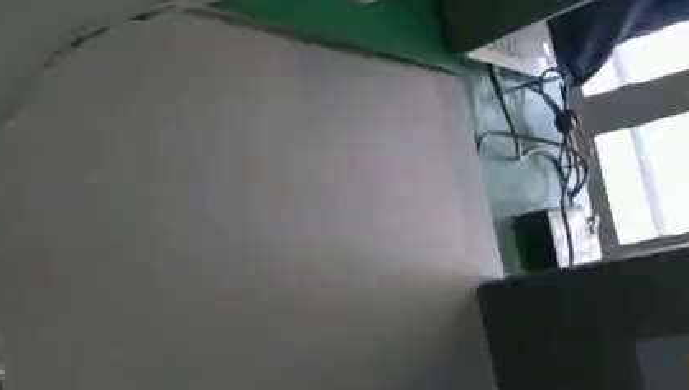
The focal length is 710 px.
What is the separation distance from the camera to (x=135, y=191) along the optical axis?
263mm

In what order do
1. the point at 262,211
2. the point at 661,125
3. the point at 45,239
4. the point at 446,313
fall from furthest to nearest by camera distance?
the point at 661,125 → the point at 446,313 → the point at 262,211 → the point at 45,239

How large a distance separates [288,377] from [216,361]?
4.1 cm

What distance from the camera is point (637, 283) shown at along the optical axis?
409 millimetres

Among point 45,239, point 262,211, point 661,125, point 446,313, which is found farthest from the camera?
point 661,125

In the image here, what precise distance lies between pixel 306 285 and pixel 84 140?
12.1 centimetres

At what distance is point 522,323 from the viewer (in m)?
0.45

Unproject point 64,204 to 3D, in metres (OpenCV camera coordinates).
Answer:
(-0.085, 0.002, 0.240)

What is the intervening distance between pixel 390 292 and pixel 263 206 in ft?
0.34

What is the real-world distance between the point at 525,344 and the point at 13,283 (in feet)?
1.05

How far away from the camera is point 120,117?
0.27 metres

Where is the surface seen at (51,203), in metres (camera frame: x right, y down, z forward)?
(-0.088, 0.002, 0.237)

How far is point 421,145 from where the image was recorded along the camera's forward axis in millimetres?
463

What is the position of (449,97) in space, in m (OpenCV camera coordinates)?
(0.079, -0.072, 0.519)

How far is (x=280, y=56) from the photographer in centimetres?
35.1

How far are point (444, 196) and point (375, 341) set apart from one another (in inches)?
5.43

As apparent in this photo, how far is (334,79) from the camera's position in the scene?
0.39 m

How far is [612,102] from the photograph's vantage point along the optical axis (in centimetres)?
347.0

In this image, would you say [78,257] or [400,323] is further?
[400,323]

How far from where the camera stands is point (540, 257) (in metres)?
0.63

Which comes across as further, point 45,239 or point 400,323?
point 400,323

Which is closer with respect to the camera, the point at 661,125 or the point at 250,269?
the point at 250,269

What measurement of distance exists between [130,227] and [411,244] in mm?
198
